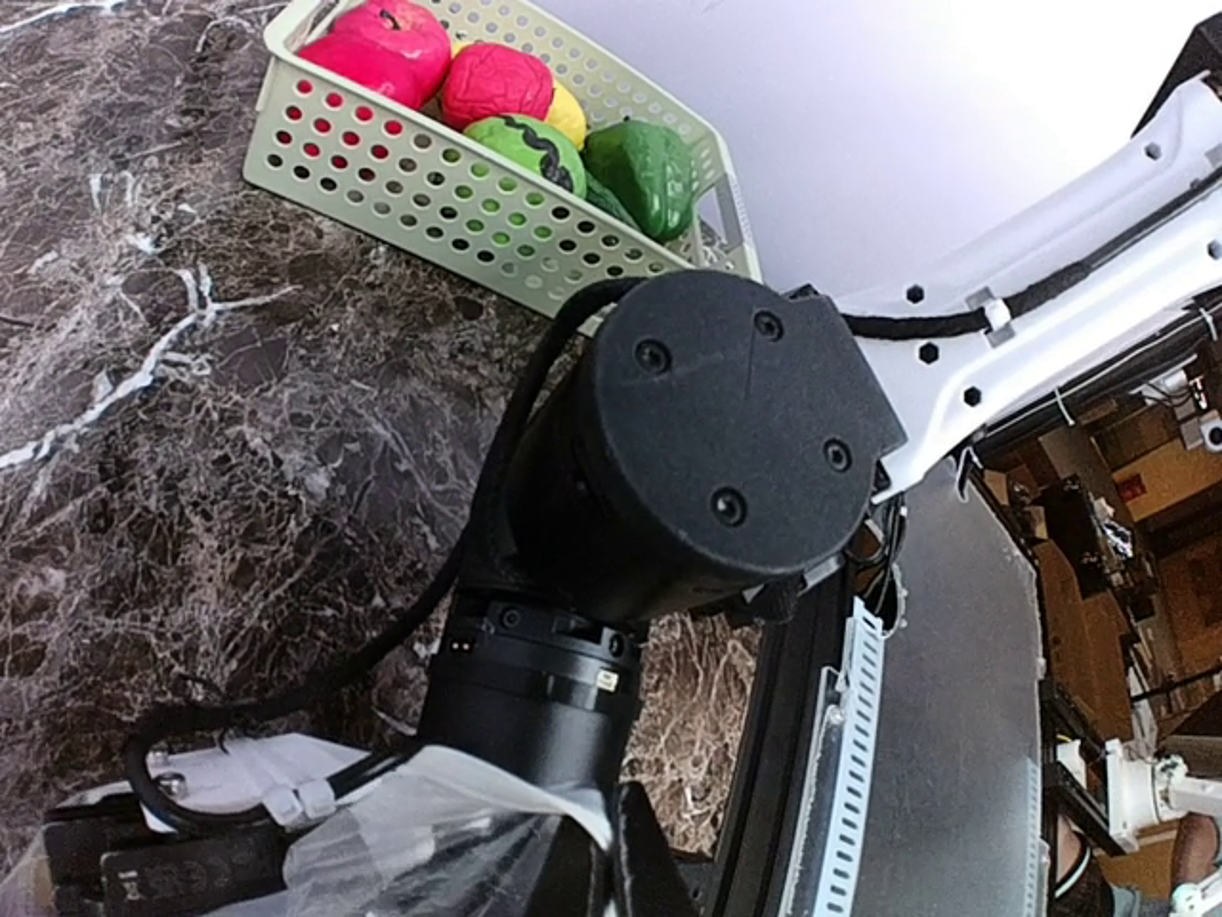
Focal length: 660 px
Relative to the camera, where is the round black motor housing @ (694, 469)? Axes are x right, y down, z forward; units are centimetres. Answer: (1.5, 0.1, 10.0)
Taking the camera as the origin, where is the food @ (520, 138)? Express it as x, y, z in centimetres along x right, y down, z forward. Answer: (-3.6, -15.7, 29.2)
